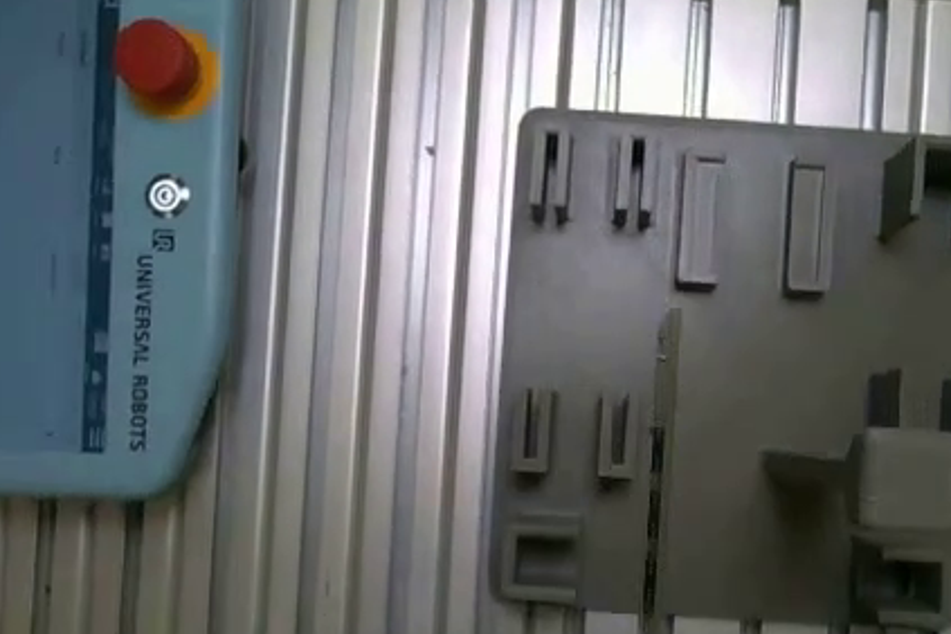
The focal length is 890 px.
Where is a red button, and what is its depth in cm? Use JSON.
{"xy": [158, 64], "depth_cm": 33.6}
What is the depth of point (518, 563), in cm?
36.1
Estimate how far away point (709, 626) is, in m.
0.39
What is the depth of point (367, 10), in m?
0.40
